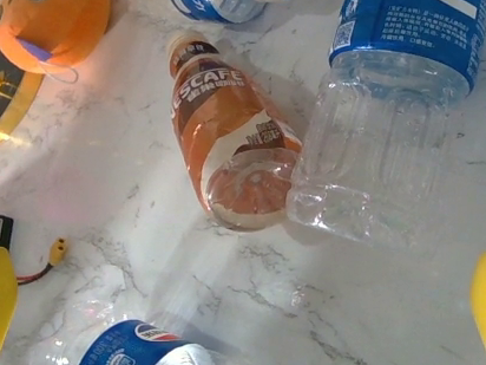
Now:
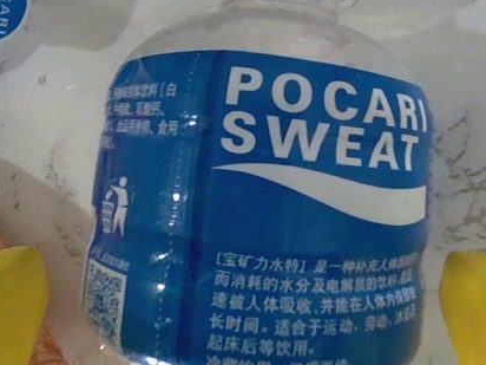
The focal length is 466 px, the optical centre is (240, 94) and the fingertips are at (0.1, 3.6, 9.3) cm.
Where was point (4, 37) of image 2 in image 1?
out of view
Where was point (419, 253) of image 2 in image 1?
[471, 31]
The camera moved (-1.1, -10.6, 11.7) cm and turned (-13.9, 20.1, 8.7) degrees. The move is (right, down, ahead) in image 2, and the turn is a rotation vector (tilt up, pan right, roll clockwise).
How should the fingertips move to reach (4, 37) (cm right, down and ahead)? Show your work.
Same point in image 1: out of view, so can't triangulate
Depth by eye ≈ 13.8 cm
Right of the camera = (x - centre x) × depth / focal length = (4 - 240) × 13.8 / 466 = -7.0 cm
Down from the camera = (y - centre y) × depth / focal length = (37 - 94) × 13.8 / 466 = -1.7 cm
From the fingertips = (right, down, depth) - fingertips = (-7.0, -1.7, 13.8) - (0.1, 3.6, 9.3) = (-7.1, -5.3, 4.5) cm
Between the fingers? no
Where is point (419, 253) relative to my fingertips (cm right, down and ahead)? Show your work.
Same point in image 1: (471, 31)
Lens distortion: small
With the camera's turn undone = (471, 31) rotated by (13.9, -20.1, -8.7) degrees = (280, -100)
Disparity in y = -100 - 253 = -353 px
Pixels from centre = -100 - 94 = -194 px
Depth = (focal length × move down - pixels from centre × move ahead) / disparity = (466 × (-10.6) - (-194) × 11.7) / (-353) = (-4939.6 - (-2269.8)) / (-353) = -2669.8 / (-353) = 7.6 cm
Right of the camera = (x - centre x) × depth / focal length = (419 - 240) × 7.6 / 466 = 2.9 cm
Down from the camera = (y - centre y) × depth / focal length = (253 - 94) × 7.6 / 466 = 2.6 cm
From the fingertips = (right, down, depth) - fingertips = (2.9, 2.6, 7.6) - (0.1, 3.6, 9.3) = (2.8, -1.0, -1.7) cm
Between the fingers? maybe
